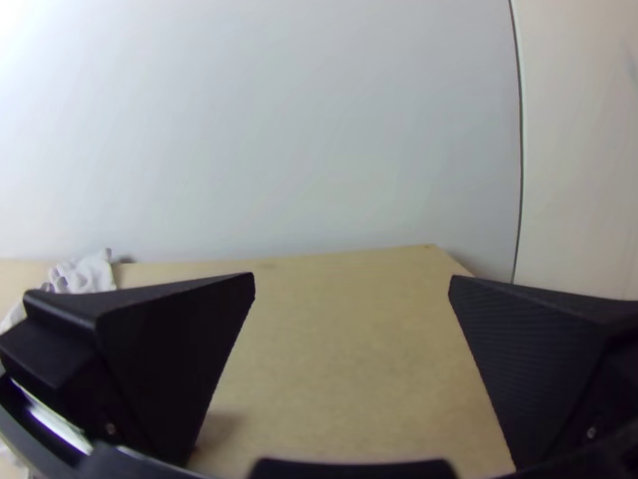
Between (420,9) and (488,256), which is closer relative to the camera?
(420,9)

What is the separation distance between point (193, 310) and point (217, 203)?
533 mm

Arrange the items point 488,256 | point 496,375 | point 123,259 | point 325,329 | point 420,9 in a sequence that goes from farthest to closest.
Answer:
point 488,256
point 123,259
point 420,9
point 325,329
point 496,375

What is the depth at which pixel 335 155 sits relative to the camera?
1.844ft

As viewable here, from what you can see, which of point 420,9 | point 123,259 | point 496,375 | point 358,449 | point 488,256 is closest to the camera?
point 496,375

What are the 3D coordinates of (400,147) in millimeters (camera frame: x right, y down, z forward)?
(154, -176, 564)

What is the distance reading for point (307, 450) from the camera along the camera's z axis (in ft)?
0.628

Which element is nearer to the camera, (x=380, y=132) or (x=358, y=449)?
(x=358, y=449)

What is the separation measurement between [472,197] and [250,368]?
557 millimetres

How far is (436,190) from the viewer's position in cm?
59.8

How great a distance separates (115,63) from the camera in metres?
0.464

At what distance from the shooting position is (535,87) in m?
0.512

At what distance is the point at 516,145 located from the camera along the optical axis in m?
0.578

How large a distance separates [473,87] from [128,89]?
2.343ft

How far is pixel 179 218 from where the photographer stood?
57.7 centimetres

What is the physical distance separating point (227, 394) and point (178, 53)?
22.41 inches

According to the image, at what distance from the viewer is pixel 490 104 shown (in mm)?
545

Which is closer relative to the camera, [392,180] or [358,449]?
[358,449]

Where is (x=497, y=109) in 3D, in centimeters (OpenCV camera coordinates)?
(38.2, -27.5, 54.9)

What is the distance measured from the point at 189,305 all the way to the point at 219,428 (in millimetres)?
200

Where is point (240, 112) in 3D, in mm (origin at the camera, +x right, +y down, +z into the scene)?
(-148, -228, 523)

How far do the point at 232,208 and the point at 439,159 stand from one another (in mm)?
419

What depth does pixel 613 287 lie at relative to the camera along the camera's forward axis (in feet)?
1.447
